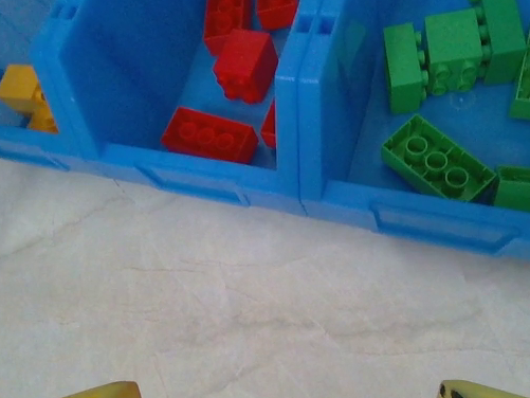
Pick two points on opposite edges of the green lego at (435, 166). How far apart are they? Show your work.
Physical size ≈ 6.4 cm
Edges: (393, 134), (475, 196)
Size in the image = √((475 - 393)² + (196 - 134)²) = 103 px
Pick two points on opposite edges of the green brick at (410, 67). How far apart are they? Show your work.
Physical size ≈ 2.6 cm
Edges: (386, 70), (424, 66)
Size in the image = √((424 - 386)² + (70 - 66)²) = 38 px
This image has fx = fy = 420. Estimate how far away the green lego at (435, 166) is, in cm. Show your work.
Depth = focal length × physical size / size in the image = 420 × 6.4 / 103 = 26.1 cm
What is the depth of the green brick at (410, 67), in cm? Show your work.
Depth = focal length × physical size / size in the image = 420 × 2.6 / 38 = 28.7 cm
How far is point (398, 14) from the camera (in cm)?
31.8
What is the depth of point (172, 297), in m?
0.293
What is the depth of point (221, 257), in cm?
29.4
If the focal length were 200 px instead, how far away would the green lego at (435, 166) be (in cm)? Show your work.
Depth = focal length × physical size / size in the image = 200 × 6.4 / 103 = 12.4 cm
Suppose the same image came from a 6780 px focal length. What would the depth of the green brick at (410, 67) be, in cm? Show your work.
Depth = focal length × physical size / size in the image = 6780 × 2.6 / 38 = 463.9 cm
